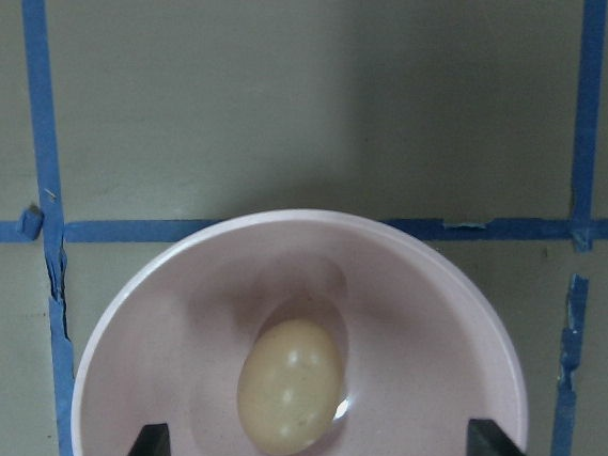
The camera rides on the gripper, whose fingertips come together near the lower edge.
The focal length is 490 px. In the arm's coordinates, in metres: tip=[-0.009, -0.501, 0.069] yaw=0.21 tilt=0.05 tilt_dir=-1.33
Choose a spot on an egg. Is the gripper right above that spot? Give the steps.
Egg: at (291, 374)
Spot straight below the gripper: (308, 392)
Gap right in the image ≈ -0.007 m
Gap up in the image ≈ 0.007 m
Image right, in the arm's axes = (cos(yaw), sin(yaw)) = (cos(0.21), sin(0.21)) = (0.978, 0.208)
Image up, in the arm's axes = (-sin(yaw), cos(yaw)) = (-0.208, 0.978)
Move = gap right · image right + gap up · image up = -0.007 · (0.978, 0.208) + 0.007 · (-0.208, 0.978) = (-0.008, 0.005) m
Goal = tip + move = (-0.009, -0.501) + (-0.008, 0.005) = (-0.017, -0.496) m
Length of the move = √((-0.008)² + 0.005²) = 0.009 m
Lined up (within 0.02 m)? 0.009 < 0.02, so yes
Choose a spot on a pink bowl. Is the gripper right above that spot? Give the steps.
Pink bowl: at (431, 362)
Spot straight below the gripper: (308, 392)
Gap right in the image ≈ 0.050 m
Gap up in the image ≈ 0.010 m
Image right, in the arm's axes = (cos(yaw), sin(yaw)) = (cos(0.21), sin(0.21)) = (0.978, 0.208)
Image up, in the arm's axes = (-sin(yaw), cos(yaw)) = (-0.208, 0.978)
Move = gap right · image right + gap up · image up = 0.050 · (0.978, 0.208) + 0.010 · (-0.208, 0.978) = (0.047, 0.020) m
Goal = tip + move = (-0.009, -0.501) + (0.047, 0.020) = (0.038, -0.481) m
Length of the move = √(0.047² + 0.020²) = 0.051 m
Lined up (within 0.02 m)? 0.051 ≥ 0.02, so no
